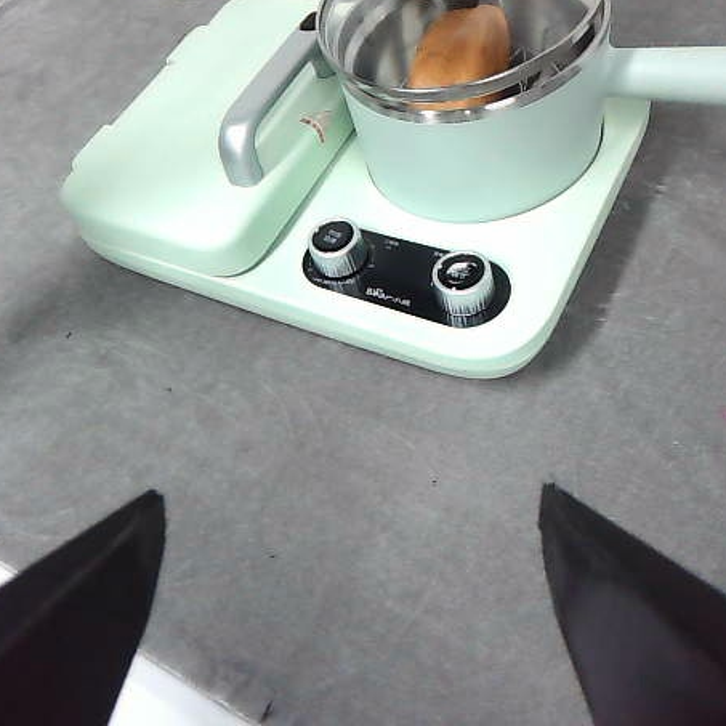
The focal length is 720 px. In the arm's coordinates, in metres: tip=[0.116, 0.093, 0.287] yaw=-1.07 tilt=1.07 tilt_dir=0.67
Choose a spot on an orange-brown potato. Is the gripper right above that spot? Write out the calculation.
Orange-brown potato: at (459, 48)
Spot straight below the gripper: below the picture
Gap right in the picture ≈ 0.027 m
Gap up in the picture ≈ 0.329 m
Picture right, in the arm's axes = (cos(yaw), sin(yaw)) = (cos(-1.07), sin(-1.07)) = (0.480, -0.877)
Picture up, in the arm's axes = (-sin(yaw), cos(yaw)) = (0.877, 0.480)
Move = gap right * picture right + gap up * picture up = 0.027 * (0.480, -0.877) + 0.329 * (0.877, 0.480) = (0.301, 0.134) m
Target = tip + move = (0.116, 0.093) + (0.301, 0.134) = (0.417, 0.227) m
Length of the move = sqrt(0.301^2 + 0.134^2) = 0.329 m
Lined up (within 0.02 m)? 0.329 >= 0.02, so no
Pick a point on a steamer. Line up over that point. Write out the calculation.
Steamer: at (499, 149)
Spot straight below the gripper: below the picture
Gap right in the picture ≈ 0.039 m
Gap up in the picture ≈ 0.274 m
Picture right, in the arm's axes = (cos(yaw), sin(yaw)) = (cos(-1.07), sin(-1.07)) = (0.480, -0.877)
Picture up, in the arm's axes = (-sin(yaw), cos(yaw)) = (0.877, 0.480)
Move = gap right * picture right + gap up * picture up = 0.039 * (0.480, -0.877) + 0.274 * (0.877, 0.480) = (0.259, 0.097) m
Target = tip + move = (0.116, 0.093) + (0.259, 0.097) = (0.375, 0.190) m
Length of the move = sqrt(0.259^2 + 0.097^2) = 0.277 m
Already lined up (within 0.02 m)? 0.277 >= 0.02, so no
